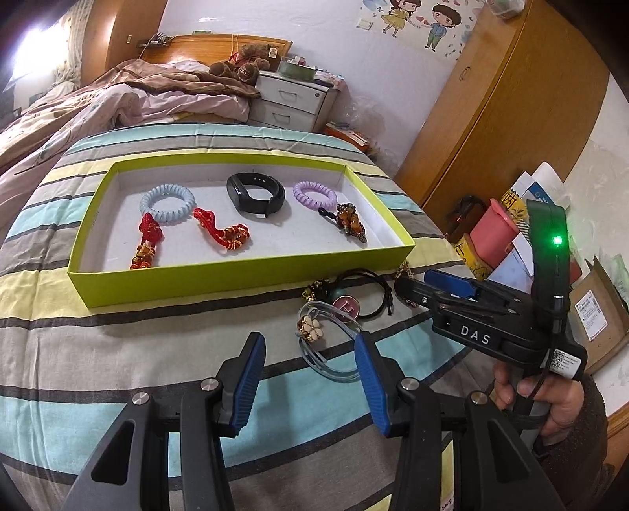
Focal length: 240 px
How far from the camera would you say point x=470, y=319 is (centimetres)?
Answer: ~12.4 centimetres.
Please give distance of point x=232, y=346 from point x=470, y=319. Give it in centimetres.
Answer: ~14.7 centimetres.
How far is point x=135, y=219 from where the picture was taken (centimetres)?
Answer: ~16.6 centimetres.
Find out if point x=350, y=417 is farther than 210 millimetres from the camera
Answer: No.
